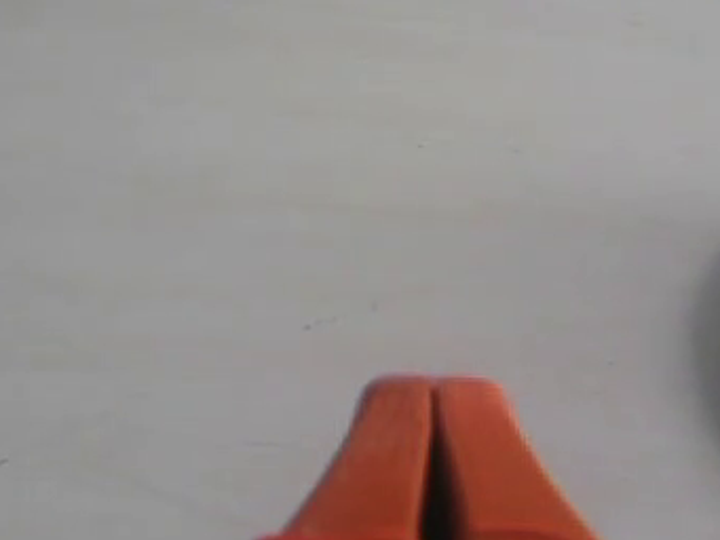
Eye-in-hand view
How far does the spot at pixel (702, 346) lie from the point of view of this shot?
37.9 centimeters
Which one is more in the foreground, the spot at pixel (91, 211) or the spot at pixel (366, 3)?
the spot at pixel (91, 211)
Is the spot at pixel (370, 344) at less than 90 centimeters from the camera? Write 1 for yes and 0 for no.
1
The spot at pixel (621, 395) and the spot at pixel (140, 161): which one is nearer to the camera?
the spot at pixel (621, 395)
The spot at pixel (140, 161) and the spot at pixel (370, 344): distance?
13.8 centimeters
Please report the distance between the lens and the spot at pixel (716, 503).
32.6 centimeters
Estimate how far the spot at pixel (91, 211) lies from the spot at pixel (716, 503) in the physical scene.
25.0 centimeters
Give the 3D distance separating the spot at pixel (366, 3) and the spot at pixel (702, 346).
29.2 centimeters
